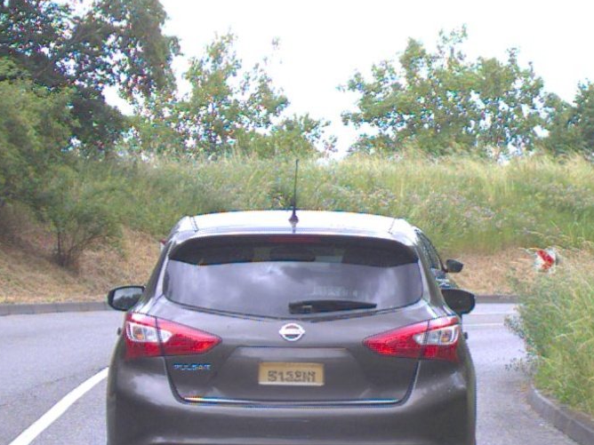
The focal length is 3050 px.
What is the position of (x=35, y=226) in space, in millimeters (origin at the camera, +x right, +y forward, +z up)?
(-4512, 52401, -66)

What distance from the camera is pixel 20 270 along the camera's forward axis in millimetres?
49237

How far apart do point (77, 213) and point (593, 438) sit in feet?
104

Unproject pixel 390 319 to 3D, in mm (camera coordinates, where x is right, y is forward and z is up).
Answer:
(421, 13729, -434)

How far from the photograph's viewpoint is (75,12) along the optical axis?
61.0 meters

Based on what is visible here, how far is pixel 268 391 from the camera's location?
13641mm

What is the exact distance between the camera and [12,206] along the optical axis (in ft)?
171

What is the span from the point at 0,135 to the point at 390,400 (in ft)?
116

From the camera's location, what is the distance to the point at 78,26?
60824 millimetres

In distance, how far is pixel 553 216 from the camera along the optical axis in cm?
6829

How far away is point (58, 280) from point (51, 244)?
92.2 inches

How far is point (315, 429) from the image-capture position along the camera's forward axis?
1353 centimetres

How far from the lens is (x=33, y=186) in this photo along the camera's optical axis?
167 feet

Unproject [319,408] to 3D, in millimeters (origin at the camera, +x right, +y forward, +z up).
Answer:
(100, 13618, -825)

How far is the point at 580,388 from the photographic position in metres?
23.5
